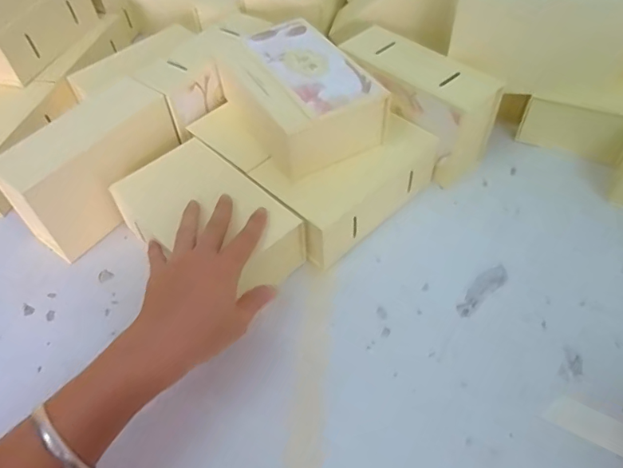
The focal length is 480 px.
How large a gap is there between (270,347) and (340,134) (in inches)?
7.54

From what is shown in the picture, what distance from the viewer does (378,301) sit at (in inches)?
16.77

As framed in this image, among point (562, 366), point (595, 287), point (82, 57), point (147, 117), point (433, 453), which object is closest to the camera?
point (433, 453)

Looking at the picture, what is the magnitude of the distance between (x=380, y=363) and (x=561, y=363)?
0.142 metres

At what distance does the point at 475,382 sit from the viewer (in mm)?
380

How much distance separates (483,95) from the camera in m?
0.443

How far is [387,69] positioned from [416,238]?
170 mm

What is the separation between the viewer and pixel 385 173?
1.456 ft

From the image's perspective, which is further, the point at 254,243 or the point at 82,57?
the point at 82,57

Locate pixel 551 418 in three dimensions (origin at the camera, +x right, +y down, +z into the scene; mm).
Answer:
(176, 136, 362)

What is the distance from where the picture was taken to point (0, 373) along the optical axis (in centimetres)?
39.3

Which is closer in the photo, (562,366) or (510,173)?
(562,366)

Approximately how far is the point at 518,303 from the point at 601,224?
13.1 centimetres

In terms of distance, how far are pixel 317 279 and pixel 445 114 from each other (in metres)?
0.193

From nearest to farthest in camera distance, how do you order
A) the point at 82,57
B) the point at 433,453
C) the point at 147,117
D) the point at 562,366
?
the point at 433,453, the point at 562,366, the point at 147,117, the point at 82,57

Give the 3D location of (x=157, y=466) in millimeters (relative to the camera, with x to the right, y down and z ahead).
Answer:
(-112, 168, 346)

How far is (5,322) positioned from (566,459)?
46.9cm

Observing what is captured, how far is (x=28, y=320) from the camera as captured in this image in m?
0.428

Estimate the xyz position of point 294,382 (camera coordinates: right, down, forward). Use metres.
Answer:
(-0.013, 0.117, 0.383)

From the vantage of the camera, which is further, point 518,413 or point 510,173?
point 510,173

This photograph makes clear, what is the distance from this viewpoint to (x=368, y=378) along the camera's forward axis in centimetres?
38.4

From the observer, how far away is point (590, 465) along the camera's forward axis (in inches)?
13.38

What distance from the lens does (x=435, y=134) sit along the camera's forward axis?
1.541 ft
